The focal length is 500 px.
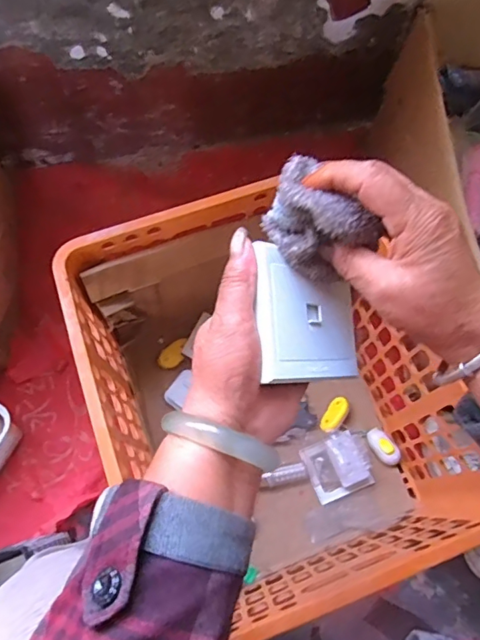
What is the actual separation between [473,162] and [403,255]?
538 millimetres

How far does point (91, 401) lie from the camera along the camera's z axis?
1.751ft

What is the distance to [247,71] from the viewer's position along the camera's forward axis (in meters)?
0.879

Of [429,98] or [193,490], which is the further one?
[429,98]

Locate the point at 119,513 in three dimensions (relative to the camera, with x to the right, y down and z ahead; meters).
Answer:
(-0.064, 0.103, 0.266)

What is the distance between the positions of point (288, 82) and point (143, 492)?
0.865 m

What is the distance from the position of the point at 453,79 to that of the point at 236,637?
0.898 m

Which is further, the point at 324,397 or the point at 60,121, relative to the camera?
the point at 60,121

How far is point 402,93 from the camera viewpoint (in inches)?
31.22

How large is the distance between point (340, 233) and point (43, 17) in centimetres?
66.4

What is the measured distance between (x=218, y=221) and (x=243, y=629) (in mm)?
454

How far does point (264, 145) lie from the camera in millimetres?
1036

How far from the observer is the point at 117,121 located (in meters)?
0.913

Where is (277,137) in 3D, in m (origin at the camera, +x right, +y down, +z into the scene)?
(0.077, -0.382, 1.041)

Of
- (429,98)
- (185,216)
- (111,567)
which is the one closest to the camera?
(111,567)

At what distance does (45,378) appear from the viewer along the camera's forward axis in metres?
0.795

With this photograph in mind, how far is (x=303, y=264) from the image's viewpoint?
309mm

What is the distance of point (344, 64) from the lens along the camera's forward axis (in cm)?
90.2

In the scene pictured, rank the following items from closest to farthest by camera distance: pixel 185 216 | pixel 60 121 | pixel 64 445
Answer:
1. pixel 185 216
2. pixel 64 445
3. pixel 60 121

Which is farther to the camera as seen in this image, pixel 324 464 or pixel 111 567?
pixel 324 464

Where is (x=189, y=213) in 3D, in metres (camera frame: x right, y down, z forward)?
(-0.065, -0.136, 0.630)

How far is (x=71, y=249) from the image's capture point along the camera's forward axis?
23.61 inches

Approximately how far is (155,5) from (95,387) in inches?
22.81
